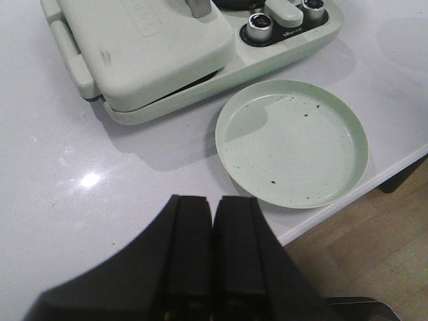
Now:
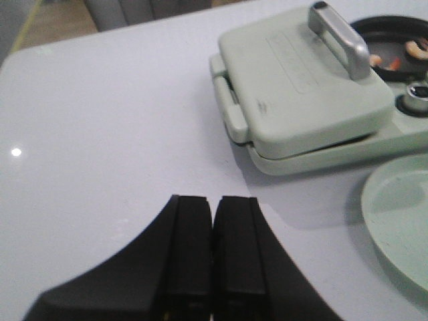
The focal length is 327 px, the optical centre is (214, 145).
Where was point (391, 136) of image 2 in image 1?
[235, 69]
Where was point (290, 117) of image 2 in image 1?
[136, 65]
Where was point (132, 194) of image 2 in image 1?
out of view
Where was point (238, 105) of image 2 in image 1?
[80, 56]
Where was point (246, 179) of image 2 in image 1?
[108, 131]
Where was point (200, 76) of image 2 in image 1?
[38, 13]
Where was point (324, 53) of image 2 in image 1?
out of view
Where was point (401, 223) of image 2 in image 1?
[249, 146]
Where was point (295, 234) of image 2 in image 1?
[163, 176]
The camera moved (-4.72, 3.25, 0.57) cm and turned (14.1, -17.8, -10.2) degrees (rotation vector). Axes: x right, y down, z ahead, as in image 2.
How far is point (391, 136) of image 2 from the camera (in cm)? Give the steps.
Match in image 1: (235, 69)
Lens distortion: small
Corrected for the turn = (235, 69) rotated by (-14.1, 17.8, 10.2) degrees = (348, 163)
Parallax in x = 348 - 391 = -43 px
Pixels from centre = 348 - 214 = 134 px
Depth = (focal length * move right - pixels from centre * move ahead) / parallax = (327 * (-4.72) - 134 * 0.57) / (-43) = (-1543.44 - 76.38) / (-43) = -1619.82 / (-43) = 37.7 cm
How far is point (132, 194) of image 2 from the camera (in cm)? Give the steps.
Match in image 1: out of view, so can't triangulate
Depth: about 44.9 cm
